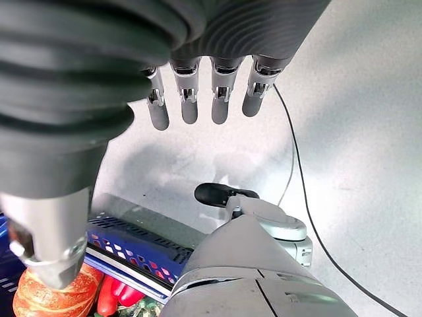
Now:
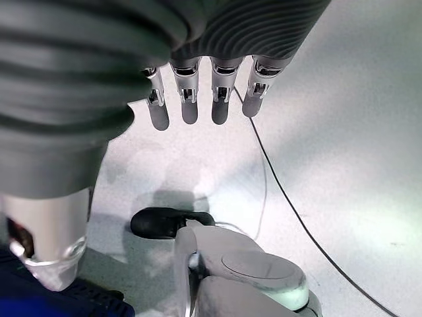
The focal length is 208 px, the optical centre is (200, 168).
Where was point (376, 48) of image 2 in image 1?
out of view
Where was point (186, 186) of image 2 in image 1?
[235, 167]
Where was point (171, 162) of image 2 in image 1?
[220, 148]
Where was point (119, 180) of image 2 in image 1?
[182, 167]
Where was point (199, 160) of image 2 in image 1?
[243, 144]
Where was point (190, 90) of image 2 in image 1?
on the gripper
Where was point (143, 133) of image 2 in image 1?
[196, 128]
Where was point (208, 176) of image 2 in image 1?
[252, 157]
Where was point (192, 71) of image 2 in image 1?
on the gripper
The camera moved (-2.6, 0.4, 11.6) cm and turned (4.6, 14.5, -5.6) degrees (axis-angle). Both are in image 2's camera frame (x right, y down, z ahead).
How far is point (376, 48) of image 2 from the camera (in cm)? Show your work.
In image 1: out of view, so can't triangulate
Depth by eye ≈ 60.6 cm
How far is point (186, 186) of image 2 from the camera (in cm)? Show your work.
In image 1: (235, 167)
Lens distortion: small
Corrected for the turn = (235, 167) rotated by (-4.6, -14.5, 5.6) degrees = (181, 185)
Disparity in x = 181 - 186 = -5 px, too small to triangulate
Depth by eye ≈ 52.8 cm
